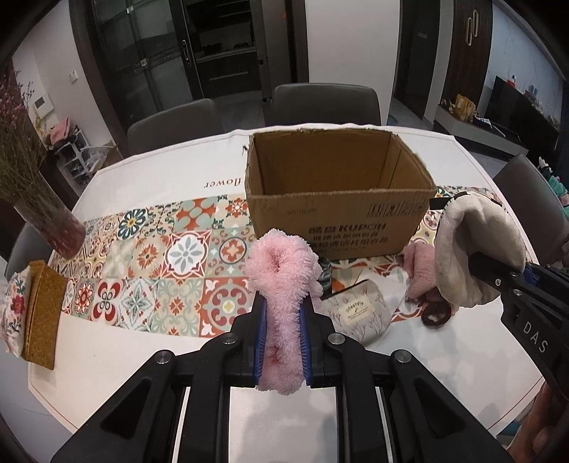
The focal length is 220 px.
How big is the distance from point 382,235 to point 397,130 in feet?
1.742

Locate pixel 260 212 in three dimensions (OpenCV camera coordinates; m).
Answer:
(-0.024, -0.033, 0.238)

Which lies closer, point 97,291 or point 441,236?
point 441,236

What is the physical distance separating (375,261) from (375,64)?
4.624 feet

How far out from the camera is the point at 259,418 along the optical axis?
0.223 metres

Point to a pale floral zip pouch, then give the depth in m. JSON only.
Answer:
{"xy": [355, 315], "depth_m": 0.271}

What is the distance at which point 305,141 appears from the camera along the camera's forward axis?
316 mm

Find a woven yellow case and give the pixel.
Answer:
(41,316)

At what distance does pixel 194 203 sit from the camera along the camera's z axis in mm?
451

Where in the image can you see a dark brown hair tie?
(435, 315)

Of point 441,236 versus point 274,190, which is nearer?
point 441,236

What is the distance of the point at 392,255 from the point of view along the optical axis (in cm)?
34.3

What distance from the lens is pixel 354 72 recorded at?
1043 mm

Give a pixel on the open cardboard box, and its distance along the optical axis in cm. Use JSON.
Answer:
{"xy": [338, 199], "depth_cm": 22.5}

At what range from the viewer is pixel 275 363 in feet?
0.322

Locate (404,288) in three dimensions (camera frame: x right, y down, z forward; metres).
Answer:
(0.195, 0.073, 0.306)

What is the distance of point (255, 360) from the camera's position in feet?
0.222

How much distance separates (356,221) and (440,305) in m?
0.194

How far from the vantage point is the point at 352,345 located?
71 mm

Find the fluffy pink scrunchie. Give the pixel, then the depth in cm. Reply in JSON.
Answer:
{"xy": [282, 285], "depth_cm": 10.5}

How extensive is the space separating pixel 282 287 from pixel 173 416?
0.248ft

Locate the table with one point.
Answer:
(106,360)

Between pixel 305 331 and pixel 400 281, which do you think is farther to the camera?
pixel 400 281
